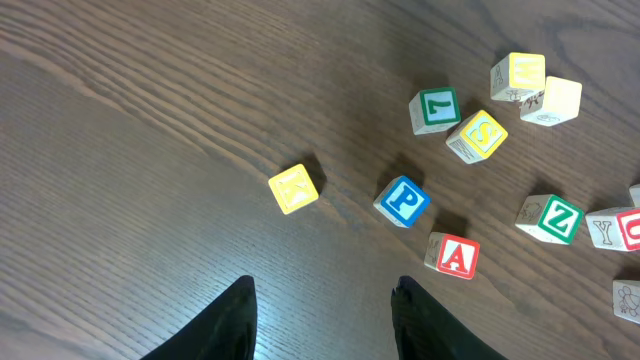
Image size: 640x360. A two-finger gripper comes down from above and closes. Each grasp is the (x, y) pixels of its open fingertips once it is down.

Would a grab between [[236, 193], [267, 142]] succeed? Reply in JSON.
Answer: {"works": false, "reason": "misses"}

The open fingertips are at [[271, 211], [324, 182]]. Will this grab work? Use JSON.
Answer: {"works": true}

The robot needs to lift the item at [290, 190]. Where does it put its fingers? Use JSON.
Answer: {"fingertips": [[267, 204], [322, 176]]}

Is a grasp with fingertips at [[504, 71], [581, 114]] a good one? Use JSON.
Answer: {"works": false, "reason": "finger_hits_object"}

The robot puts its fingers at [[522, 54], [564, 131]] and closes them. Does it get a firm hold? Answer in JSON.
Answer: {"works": true}

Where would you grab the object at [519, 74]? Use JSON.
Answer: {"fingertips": [[504, 125], [547, 66]]}

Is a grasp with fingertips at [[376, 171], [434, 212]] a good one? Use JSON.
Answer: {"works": true}

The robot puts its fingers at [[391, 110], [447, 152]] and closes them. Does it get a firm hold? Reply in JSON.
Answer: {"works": false, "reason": "misses"}

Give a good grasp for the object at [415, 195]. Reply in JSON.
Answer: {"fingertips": [[373, 181], [421, 223]]}

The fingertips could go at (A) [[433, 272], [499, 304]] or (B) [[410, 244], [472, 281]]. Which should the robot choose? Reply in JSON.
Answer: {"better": "B", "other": "finger_hits_object"}

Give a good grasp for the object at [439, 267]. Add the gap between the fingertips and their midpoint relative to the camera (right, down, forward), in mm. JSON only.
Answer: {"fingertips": [[435, 291], [456, 215]], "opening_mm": 65, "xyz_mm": [103, 60, 270]}

